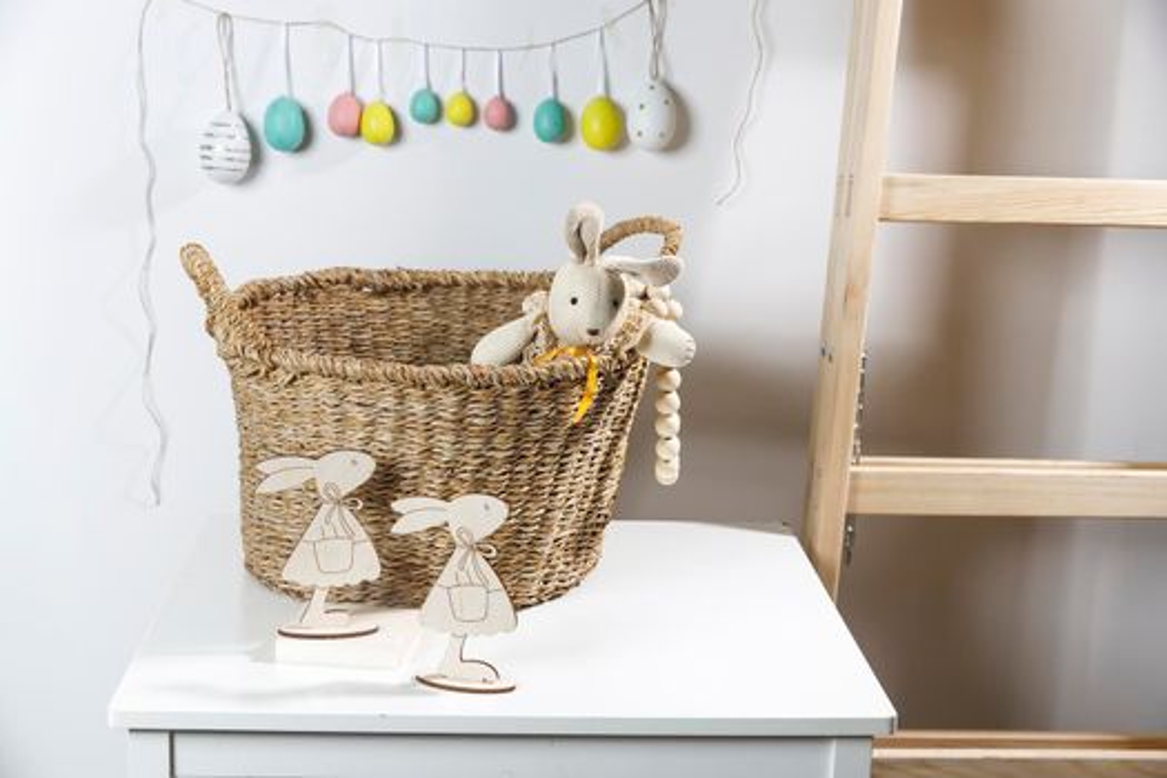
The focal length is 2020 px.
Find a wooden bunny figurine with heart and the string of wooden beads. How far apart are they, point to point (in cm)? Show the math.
Wooden bunny figurine with heart: at (463, 585), depth ~ 161.9 cm
String of wooden beads: at (665, 396), depth ~ 177.2 cm
Gap across the image ~ 22.6 cm
Depth gap = 177.2 - 161.9 = 15.3 cm
Straight-line distance = sqrt(gap across the image**2 + depth gap**2) = sqrt(22.6**2 + 15.3**2) = 27.3 cm
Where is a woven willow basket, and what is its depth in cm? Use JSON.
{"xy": [423, 414], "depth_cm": 165.1}
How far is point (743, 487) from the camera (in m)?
2.178
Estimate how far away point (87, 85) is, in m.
2.048
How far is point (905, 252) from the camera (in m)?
2.106
